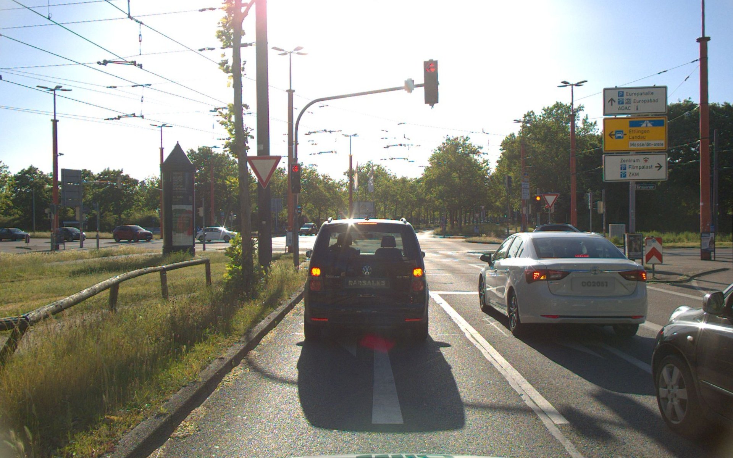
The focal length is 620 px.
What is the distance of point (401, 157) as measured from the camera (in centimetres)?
3661

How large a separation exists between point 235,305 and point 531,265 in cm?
450

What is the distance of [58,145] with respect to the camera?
165 ft

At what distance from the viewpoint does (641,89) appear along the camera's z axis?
73.0 ft

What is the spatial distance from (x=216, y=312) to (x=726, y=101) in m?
71.0

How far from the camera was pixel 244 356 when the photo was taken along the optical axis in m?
7.02

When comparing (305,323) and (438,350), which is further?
(305,323)

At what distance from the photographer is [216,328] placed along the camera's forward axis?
8049mm

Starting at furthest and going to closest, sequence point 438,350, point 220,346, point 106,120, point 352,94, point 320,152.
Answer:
point 320,152 → point 106,120 → point 352,94 → point 438,350 → point 220,346

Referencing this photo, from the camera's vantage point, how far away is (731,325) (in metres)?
4.27

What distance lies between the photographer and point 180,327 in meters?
7.46

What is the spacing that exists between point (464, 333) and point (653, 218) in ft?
221

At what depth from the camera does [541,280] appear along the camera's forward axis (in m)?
8.30

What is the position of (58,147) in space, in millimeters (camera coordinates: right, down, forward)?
(-25635, -6007, 50299)

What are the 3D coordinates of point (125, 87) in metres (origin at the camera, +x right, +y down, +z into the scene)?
(-8.92, -4.74, 22.20)

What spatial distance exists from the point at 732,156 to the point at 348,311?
63.8 metres

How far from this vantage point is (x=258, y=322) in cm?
913

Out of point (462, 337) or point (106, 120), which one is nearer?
point (462, 337)

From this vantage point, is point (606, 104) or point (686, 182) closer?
point (606, 104)

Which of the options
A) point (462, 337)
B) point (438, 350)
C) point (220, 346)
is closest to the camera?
point (220, 346)

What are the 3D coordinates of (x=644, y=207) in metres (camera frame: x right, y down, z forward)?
(31.70, -1.95, 71.86)

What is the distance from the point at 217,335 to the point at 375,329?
250cm

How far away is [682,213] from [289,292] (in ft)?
208
